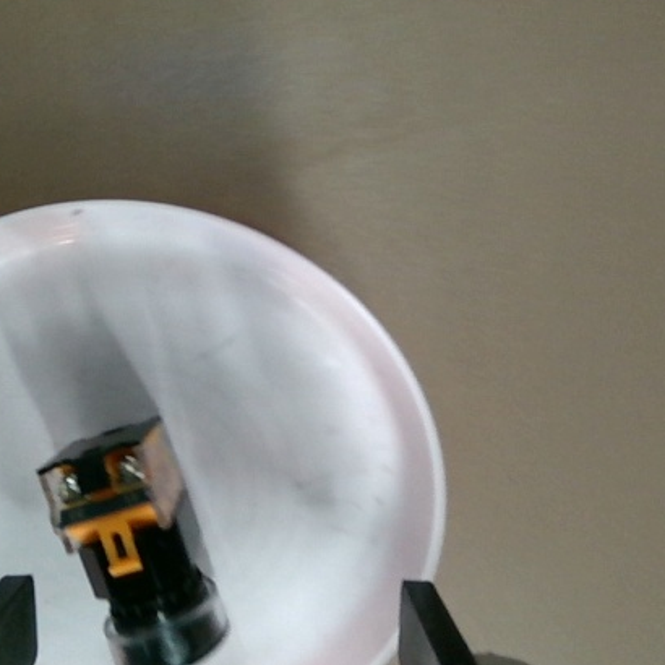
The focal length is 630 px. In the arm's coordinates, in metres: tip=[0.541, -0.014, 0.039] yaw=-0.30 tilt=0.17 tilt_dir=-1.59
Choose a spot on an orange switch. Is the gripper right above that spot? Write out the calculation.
Orange switch: pixel (128, 544)
Where the gripper would land: (224, 512)
Gap right in the image ≈ -0.025 m
Gap up in the image ≈ 0.011 m (measured parallel to the ground, though from here the point appears below the landing spot)
Image right, in the arm's axes = (cos(yaw), sin(yaw)) = (cos(-0.30), sin(-0.30)) = (0.955, -0.296)
Image up, in the arm's axes = (-sin(yaw), cos(yaw)) = (0.296, 0.955)
Move = gap right · image right + gap up · image up = -0.025 · (0.955, -0.296) + 0.011 · (0.296, 0.955) = (-0.021, 0.018) m
New position = tip + move = (0.541, -0.014) + (-0.021, 0.018) = (0.520, 0.004) m
Distance to move = √((-0.021)² + 0.018²) = 0.028 m
Lined up (within 0.02 m)? 0.028 ≥ 0.02, so no
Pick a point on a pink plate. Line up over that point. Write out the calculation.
Pink plate: pixel (310, 383)
Where the gripper would land: (224, 512)
Gap right in the image ≈ 0.028 m
Gap up in the image ≈ 0.044 m
Image right, in the arm's axes = (cos(yaw), sin(yaw)) = (cos(-0.30), sin(-0.30)) = (0.955, -0.296)
Image up, in the arm's axes = (-sin(yaw), cos(yaw)) = (0.296, 0.955)
Move = gap right · image right + gap up · image up = 0.028 · (0.955, -0.296) + 0.044 · (0.296, 0.955) = (0.040, 0.034) m
New position = tip + move = (0.541, -0.014) + (0.040, 0.034) = (0.581, 0.020) m
Distance to move = √(0.040² + 0.034²) = 0.052 m
Lined up before the move (within 0.02 m)? 0.052 ≥ 0.02, so no
